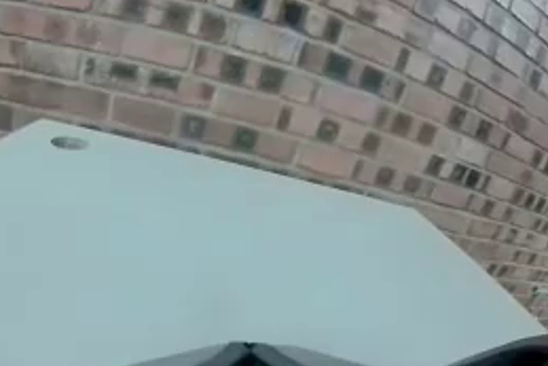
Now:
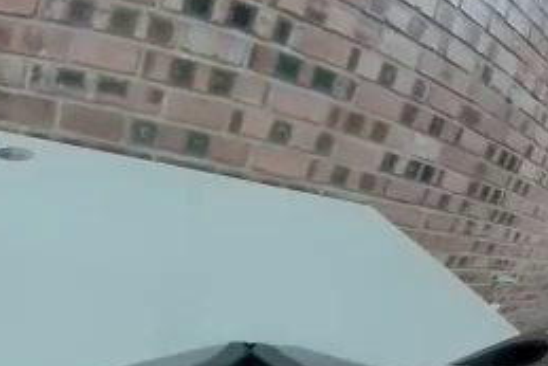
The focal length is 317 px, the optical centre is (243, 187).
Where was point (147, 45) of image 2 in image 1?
[199, 41]
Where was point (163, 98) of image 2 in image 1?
[214, 93]
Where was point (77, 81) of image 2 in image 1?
[130, 75]
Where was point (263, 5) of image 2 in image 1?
[314, 4]
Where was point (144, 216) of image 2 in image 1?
[196, 208]
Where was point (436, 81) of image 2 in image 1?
[485, 84]
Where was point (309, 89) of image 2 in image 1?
[358, 89]
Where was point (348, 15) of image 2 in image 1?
[398, 16]
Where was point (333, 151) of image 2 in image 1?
[379, 151]
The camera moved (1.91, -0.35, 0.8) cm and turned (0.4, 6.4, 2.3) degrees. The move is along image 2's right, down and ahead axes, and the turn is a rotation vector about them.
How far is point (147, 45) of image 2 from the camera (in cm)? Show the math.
In image 1: (199, 41)
Lens distortion: too large to triangulate
Estimated depth ≈ 49.5 cm
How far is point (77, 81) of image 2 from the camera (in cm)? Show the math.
In image 1: (130, 75)
Lens distortion: too large to triangulate
Estimated depth ≈ 48.8 cm
